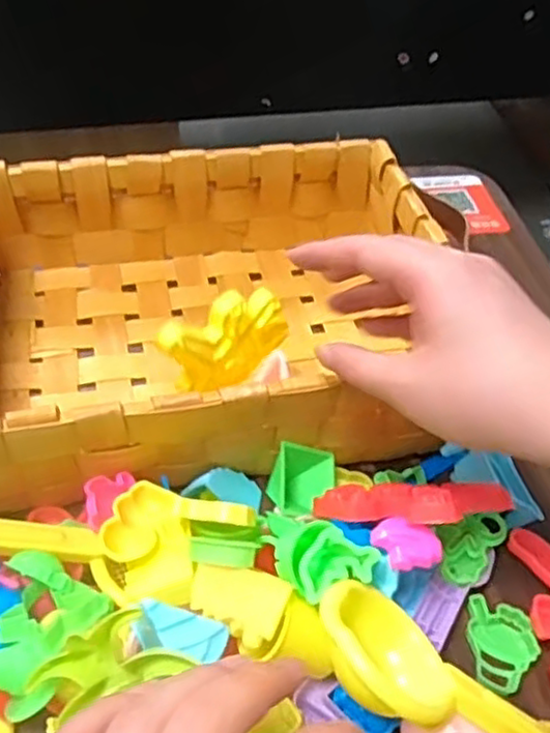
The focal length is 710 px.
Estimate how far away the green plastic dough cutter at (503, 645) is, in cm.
37.2
